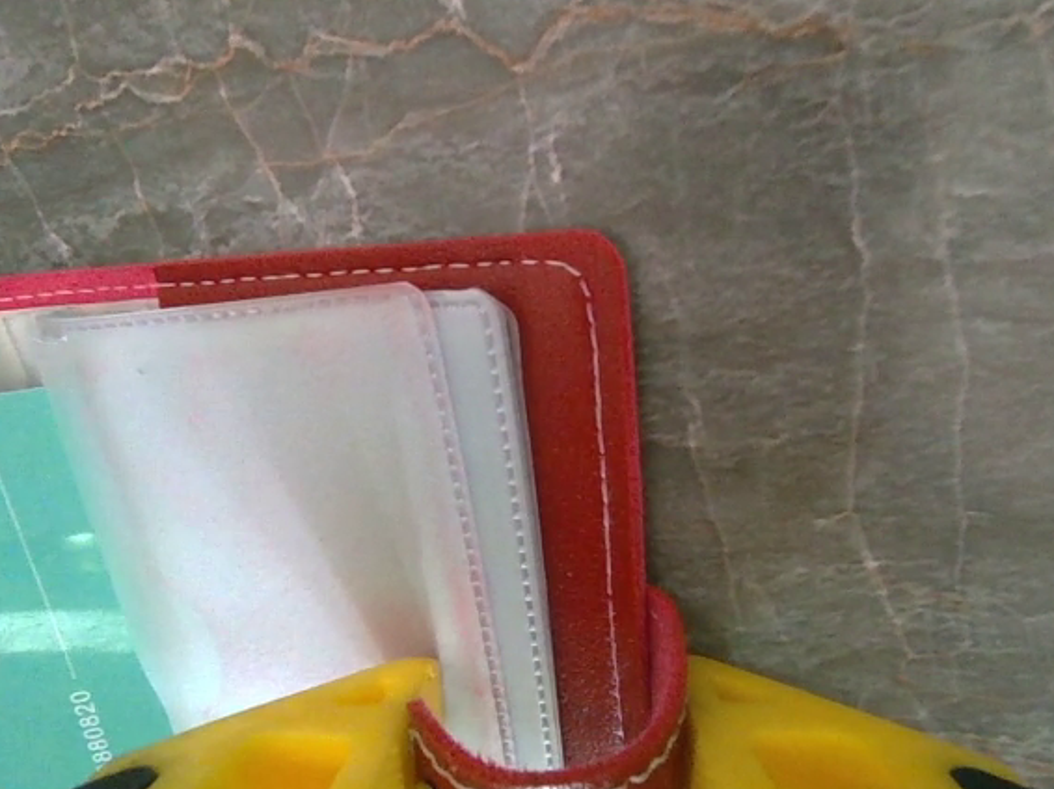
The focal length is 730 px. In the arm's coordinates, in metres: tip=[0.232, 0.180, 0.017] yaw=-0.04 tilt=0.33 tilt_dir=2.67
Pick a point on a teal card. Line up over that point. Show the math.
Teal card: at (12, 609)
Where the gripper would land: (552, 690)
Offset right in the image ≈ -0.074 m
Offset up in the image ≈ 0.006 m
Image right, in the arm's axes = (cos(yaw), sin(yaw)) = (cos(-0.04), sin(-0.04)) = (0.999, -0.040)
Image up, in the arm's axes = (-sin(yaw), cos(yaw)) = (0.040, 0.999)
Move = offset right × image right + offset up × image up = -0.074 × (0.999, -0.040) + 0.006 × (0.040, 0.999) = (-0.074, 0.009) m
New position = tip + move = (0.232, 0.180) + (-0.074, 0.009) = (0.158, 0.189) m
Distance to move = √((-0.074)² + 0.009²) = 0.075 m
Lined up before moving (within 0.02 m)? 0.075 ≥ 0.02, so no
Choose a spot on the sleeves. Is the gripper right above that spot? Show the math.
Sleeves: at (261, 479)
Where the gripper would land: (552, 690)
Offset right in the image ≈ -0.033 m
Offset up in the image ≈ 0.030 m
Image right, in the arm's axes = (cos(yaw), sin(yaw)) = (cos(-0.04), sin(-0.04)) = (0.999, -0.040)
Image up, in the arm's axes = (-sin(yaw), cos(yaw)) = (0.040, 0.999)
Move = offset right × image right + offset up × image up = -0.033 × (0.999, -0.040) + 0.030 × (0.040, 0.999) = (-0.032, 0.031) m
New position = tip + move = (0.232, 0.180) + (-0.032, 0.031) = (0.200, 0.211) m
Distance to move = √((-0.032)² + 0.031²) = 0.045 m
Lined up (within 0.02 m)? 0.045 ≥ 0.02, so no
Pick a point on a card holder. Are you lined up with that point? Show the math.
Card holder: at (589, 423)
Where the gripper would land: (552, 690)
Offset right in the image ≈ 0.004 m
Offset up in the image ≈ 0.038 m
Image right, in the arm's axes = (cos(yaw), sin(yaw)) = (cos(-0.04), sin(-0.04)) = (0.999, -0.040)
Image up, in the arm's axes = (-sin(yaw), cos(yaw)) = (0.040, 0.999)
Move = offset right × image right + offset up × image up = 0.004 × (0.999, -0.040) + 0.038 × (0.040, 0.999) = (0.006, 0.038) m
New position = tip + move = (0.232, 0.180) + (0.006, 0.038) = (0.238, 0.218) m
Distance to move = √(0.006² + 0.038²) = 0.038 m
Lined up (within 0.02 m)? 0.038 ≥ 0.02, so no
